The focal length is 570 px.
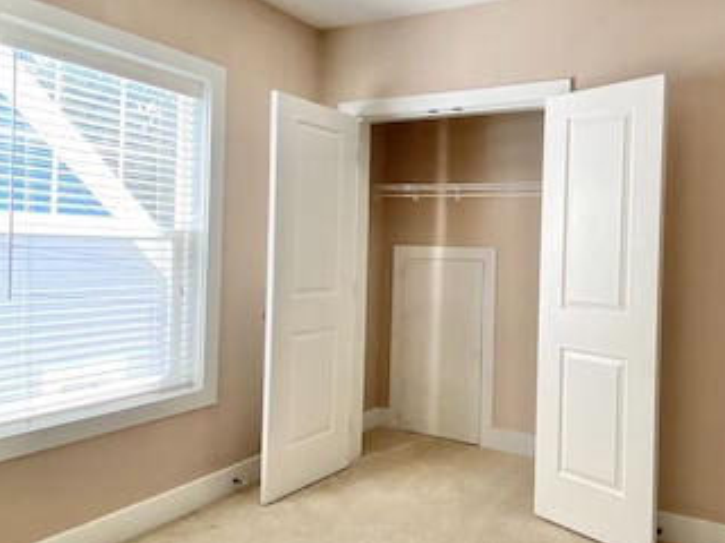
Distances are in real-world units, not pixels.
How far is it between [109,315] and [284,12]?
190 cm

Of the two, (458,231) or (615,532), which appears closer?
(615,532)

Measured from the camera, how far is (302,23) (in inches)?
138

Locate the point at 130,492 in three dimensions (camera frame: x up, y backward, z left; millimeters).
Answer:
(-954, -2772, 962)

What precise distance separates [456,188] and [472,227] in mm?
287

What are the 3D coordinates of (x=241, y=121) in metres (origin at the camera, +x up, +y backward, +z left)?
(0.80, -3.15, 0.59)

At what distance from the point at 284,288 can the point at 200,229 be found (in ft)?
1.61

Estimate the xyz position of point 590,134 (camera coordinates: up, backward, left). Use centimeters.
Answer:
(63, -247, -106)

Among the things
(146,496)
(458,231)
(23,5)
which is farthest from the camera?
(458,231)

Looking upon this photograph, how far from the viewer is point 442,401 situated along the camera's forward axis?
158 inches

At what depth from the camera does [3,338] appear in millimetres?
2373

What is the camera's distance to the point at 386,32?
3.35 m

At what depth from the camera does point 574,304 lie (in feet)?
8.36

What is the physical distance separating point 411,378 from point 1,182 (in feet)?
8.91

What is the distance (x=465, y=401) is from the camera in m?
3.89

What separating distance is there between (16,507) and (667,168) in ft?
9.67

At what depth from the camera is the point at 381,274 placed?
4.28 m

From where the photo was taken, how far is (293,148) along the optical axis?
10.1 feet

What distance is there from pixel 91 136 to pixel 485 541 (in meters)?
2.40

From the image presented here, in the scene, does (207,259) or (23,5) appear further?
(207,259)

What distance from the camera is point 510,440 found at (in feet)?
12.0

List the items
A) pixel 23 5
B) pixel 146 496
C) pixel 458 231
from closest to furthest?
pixel 23 5
pixel 146 496
pixel 458 231

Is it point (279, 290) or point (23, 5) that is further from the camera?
point (279, 290)
